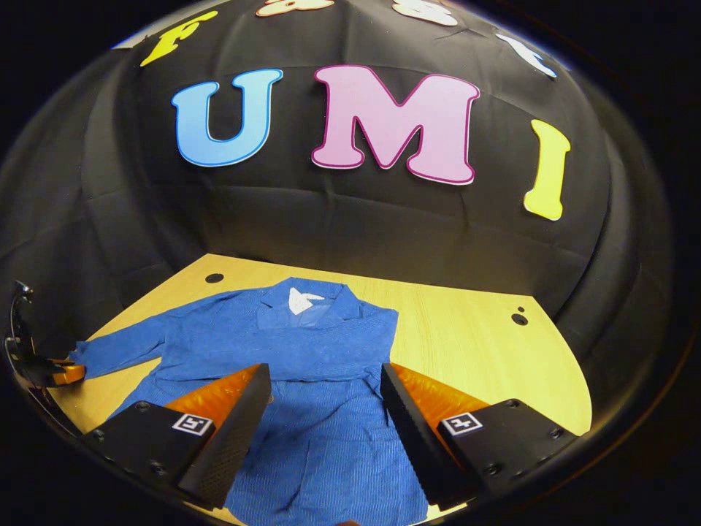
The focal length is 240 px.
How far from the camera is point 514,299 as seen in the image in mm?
599

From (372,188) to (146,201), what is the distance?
77.0 centimetres

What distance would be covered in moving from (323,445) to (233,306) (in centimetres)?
39.3

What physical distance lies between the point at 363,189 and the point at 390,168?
8.6 centimetres

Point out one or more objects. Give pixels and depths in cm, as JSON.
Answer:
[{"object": "blue ribbed button-up garment", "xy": [300, 351], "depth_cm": 37.8}, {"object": "wooden table", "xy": [468, 335], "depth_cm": 45.6}]

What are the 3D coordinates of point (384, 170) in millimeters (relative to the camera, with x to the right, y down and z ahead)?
(81, -231, 478)

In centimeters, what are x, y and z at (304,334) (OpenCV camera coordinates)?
(-8.5, 15.5, 41.6)

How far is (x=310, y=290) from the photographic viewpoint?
22.69 inches

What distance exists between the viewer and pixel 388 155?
0.455m

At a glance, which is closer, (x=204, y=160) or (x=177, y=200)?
(x=204, y=160)

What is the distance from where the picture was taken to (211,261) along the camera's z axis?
2.276 ft

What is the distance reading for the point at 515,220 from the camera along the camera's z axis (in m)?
0.481

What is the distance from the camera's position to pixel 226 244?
2.244ft

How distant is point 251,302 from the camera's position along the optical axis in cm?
50.5

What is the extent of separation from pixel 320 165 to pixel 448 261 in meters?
0.427

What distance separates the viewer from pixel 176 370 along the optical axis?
0.267m

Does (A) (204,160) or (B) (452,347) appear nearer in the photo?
(B) (452,347)

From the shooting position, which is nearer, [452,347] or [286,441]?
[286,441]
